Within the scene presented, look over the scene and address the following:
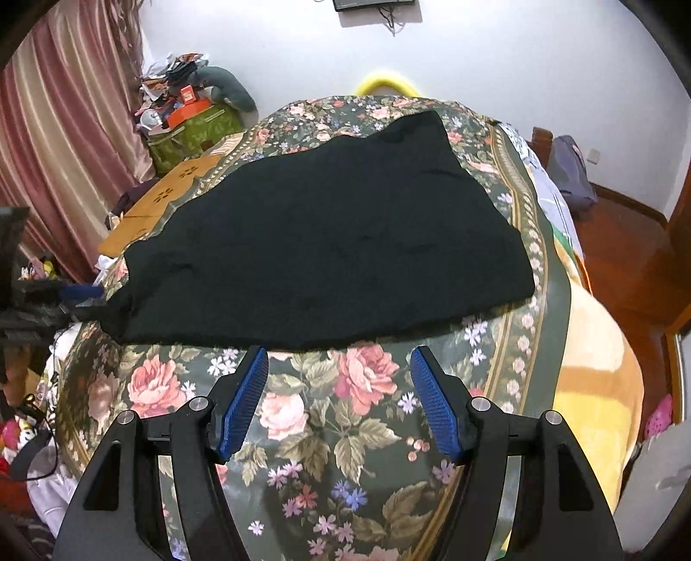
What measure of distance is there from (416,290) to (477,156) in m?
0.374

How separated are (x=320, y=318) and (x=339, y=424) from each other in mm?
83

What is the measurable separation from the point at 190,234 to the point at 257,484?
26.7 cm

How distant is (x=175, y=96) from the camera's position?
1185 mm

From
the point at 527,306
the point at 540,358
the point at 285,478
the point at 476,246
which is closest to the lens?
the point at 285,478

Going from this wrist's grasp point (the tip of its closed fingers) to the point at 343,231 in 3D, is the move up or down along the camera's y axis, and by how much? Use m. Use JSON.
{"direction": "up", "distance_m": 0.089}

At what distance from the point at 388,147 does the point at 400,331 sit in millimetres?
258

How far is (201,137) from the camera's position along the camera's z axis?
4.137 ft

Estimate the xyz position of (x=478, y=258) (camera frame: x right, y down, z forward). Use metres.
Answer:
(0.124, -0.025, 0.210)

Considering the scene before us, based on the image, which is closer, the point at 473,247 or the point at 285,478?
the point at 285,478

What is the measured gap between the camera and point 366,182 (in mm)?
286

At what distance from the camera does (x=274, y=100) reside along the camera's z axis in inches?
53.63

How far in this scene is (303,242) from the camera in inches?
9.87

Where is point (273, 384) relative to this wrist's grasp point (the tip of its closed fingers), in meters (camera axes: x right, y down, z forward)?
(-0.047, 0.035, 0.052)

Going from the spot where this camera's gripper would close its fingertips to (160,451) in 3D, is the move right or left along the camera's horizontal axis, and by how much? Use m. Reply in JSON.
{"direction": "left", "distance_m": 0.058}

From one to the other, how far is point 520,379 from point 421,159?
27.4cm

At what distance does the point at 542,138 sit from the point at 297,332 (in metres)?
0.905

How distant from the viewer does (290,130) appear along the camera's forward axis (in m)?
0.623

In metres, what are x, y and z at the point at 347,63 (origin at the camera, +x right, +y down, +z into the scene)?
(0.054, -1.204, 1.065)

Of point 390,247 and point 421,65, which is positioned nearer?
point 390,247

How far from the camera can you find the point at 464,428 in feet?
0.215

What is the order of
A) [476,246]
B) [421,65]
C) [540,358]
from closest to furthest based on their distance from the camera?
[540,358] → [476,246] → [421,65]

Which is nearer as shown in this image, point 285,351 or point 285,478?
point 285,478

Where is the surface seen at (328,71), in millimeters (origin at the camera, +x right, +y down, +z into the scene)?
(-50, -1199, 1131)

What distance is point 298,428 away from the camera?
16.2 cm

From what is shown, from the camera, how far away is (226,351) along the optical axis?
193 millimetres

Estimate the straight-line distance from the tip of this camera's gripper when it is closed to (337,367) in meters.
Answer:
0.068
